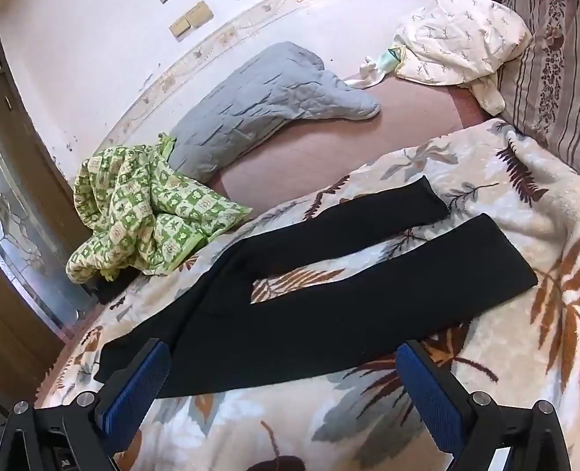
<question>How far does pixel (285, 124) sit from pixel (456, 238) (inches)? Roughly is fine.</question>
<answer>I'd say 19in.</answer>
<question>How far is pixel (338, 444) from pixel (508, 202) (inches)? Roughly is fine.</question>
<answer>I'd say 12in.</answer>
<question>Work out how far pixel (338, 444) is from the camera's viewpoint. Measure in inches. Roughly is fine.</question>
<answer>Pixel (338, 444) sits about 6in away.</answer>
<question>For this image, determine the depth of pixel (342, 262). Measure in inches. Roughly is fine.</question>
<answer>About 13in.</answer>
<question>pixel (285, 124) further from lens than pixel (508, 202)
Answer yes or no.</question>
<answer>Yes</answer>
